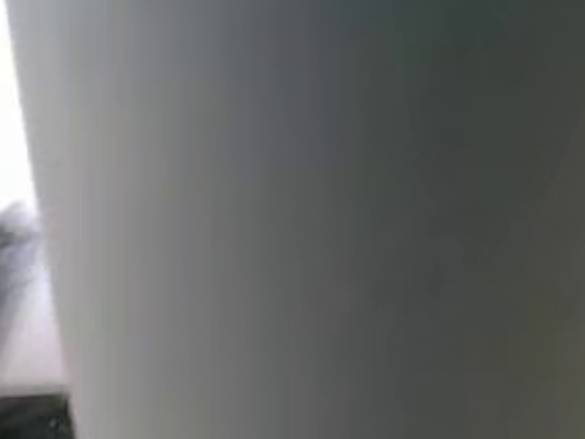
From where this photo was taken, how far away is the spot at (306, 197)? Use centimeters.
approx. 4.6 cm
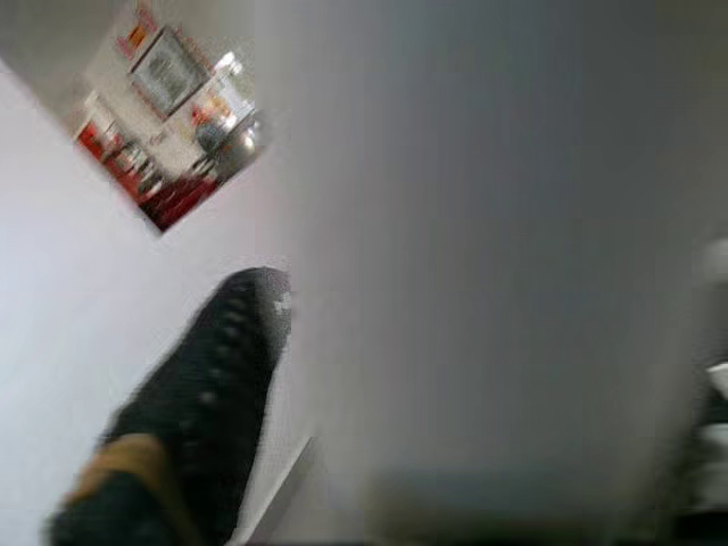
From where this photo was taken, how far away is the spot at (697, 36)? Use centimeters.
approx. 10.2 cm
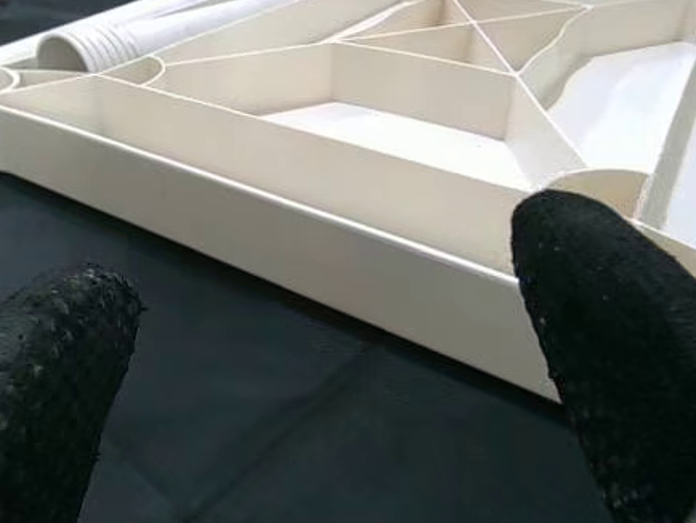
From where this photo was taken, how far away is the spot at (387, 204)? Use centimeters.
approx. 20.8 cm
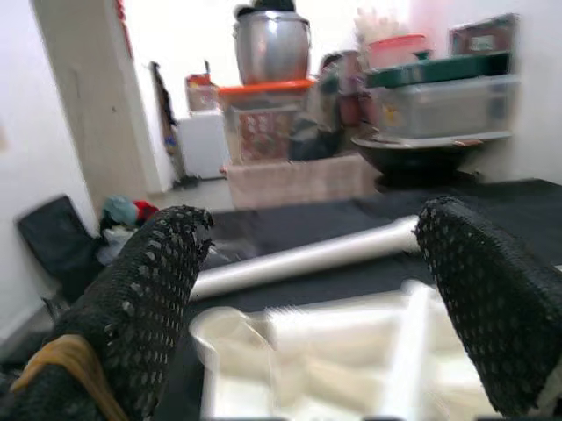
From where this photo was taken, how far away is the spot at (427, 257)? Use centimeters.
approx. 9.7 cm
